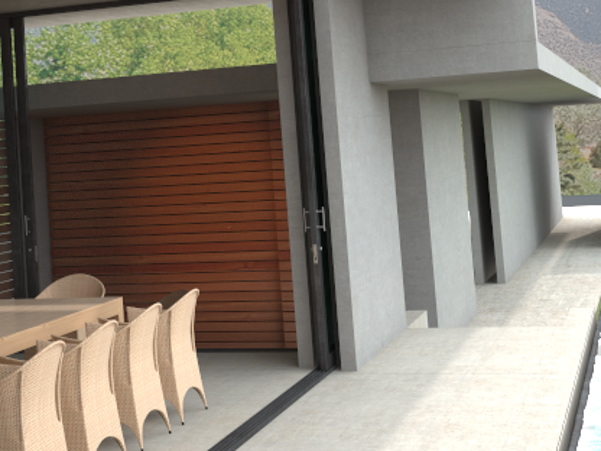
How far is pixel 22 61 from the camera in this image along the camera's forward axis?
1202cm

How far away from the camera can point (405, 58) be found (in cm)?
1172

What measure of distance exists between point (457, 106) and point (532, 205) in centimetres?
1037

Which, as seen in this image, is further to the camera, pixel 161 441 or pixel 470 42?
pixel 470 42

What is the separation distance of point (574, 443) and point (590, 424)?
1.71 feet

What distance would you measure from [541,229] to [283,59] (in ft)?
63.4

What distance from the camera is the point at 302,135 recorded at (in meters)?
10.5

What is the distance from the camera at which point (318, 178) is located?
35.0 ft

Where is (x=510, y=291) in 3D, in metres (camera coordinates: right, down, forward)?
(3.17, 0.95, 20.34)

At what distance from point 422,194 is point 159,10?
3.73 metres

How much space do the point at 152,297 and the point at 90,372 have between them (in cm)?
841

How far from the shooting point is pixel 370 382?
1011cm

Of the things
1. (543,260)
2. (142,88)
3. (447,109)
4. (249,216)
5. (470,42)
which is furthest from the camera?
(543,260)

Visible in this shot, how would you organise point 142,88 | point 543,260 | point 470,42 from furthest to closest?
point 543,260
point 142,88
point 470,42

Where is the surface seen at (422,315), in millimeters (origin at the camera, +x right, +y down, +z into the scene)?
(1237, 902, 13696)

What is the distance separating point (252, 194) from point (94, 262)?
2.23m

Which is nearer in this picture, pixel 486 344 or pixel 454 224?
pixel 486 344

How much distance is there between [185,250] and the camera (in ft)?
51.3

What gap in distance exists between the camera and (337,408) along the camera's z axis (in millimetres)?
9210

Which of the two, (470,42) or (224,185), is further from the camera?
(224,185)

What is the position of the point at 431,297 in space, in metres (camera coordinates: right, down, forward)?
(1.42, 0.76, 14.62)

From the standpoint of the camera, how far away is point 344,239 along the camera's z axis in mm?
10533

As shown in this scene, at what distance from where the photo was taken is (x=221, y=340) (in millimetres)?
15623
